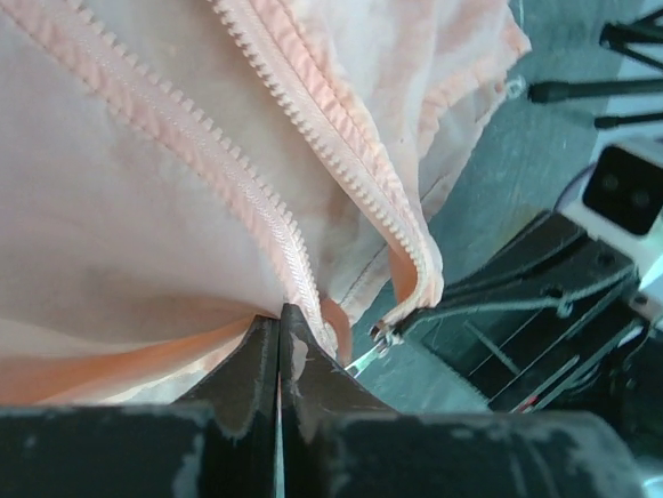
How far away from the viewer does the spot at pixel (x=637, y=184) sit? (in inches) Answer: Close to 11 inches.
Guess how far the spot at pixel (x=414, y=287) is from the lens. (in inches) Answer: Approximately 8 inches.
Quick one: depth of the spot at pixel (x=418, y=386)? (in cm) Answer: Estimated at 41 centimetres.
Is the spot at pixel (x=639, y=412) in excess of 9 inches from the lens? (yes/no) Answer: yes
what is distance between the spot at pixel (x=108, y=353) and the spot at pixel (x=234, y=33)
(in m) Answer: Roughly 0.11 metres in a straight line.
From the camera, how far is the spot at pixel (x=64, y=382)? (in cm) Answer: It's 15 centimetres away.
